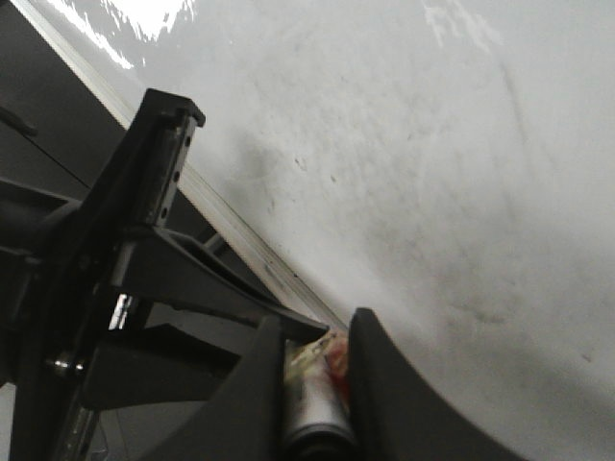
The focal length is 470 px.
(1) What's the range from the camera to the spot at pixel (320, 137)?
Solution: 22.3 centimetres
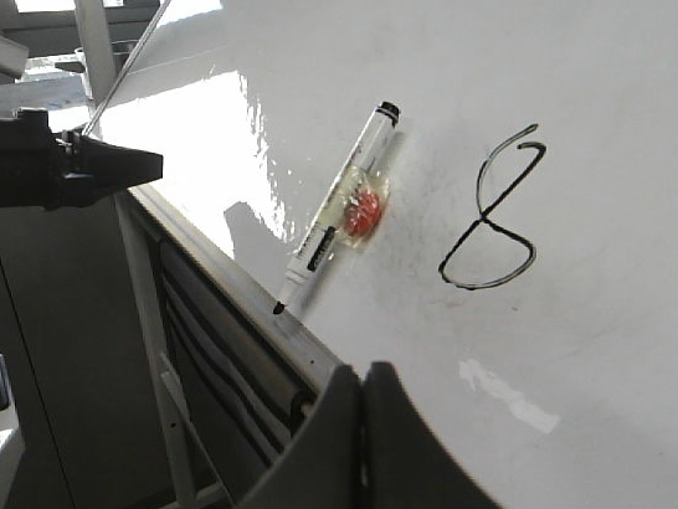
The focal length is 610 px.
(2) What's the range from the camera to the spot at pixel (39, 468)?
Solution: 108.3 centimetres
